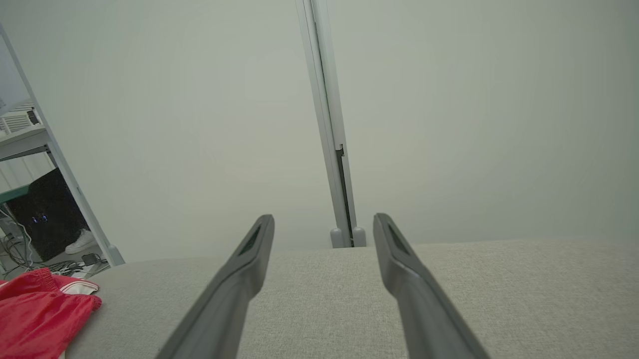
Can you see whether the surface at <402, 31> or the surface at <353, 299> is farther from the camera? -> When the surface at <402, 31> and the surface at <353, 299> are compared by camera distance, the farther is the surface at <402, 31>.
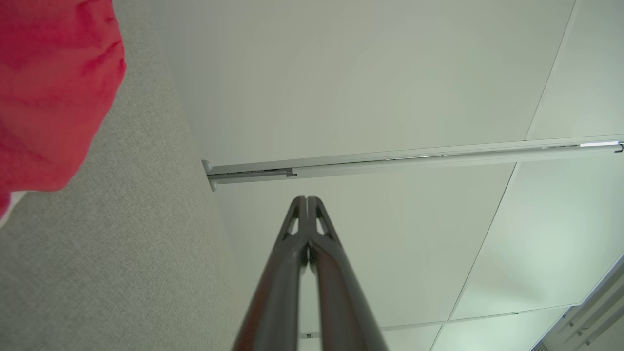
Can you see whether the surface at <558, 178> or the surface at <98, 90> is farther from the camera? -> When the surface at <558, 178> and the surface at <98, 90> are compared by camera distance, the farther is the surface at <558, 178>.
